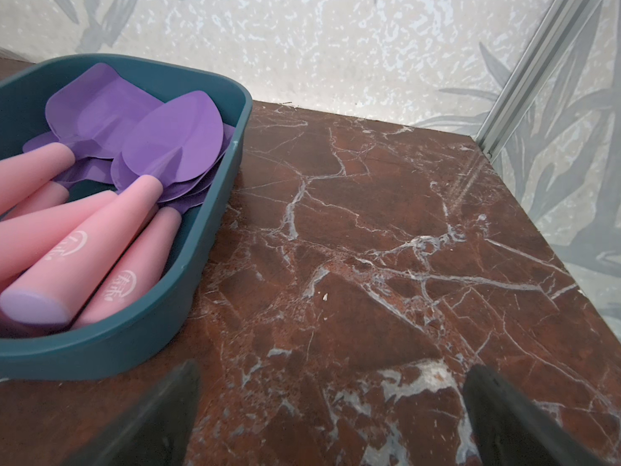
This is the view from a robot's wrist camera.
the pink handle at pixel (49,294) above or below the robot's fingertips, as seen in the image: above
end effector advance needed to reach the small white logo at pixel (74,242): 5.6 cm
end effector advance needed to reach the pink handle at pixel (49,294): 3.0 cm
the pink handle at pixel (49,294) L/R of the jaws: left
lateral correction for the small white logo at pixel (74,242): left: 12.8 cm
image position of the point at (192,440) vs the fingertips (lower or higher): lower
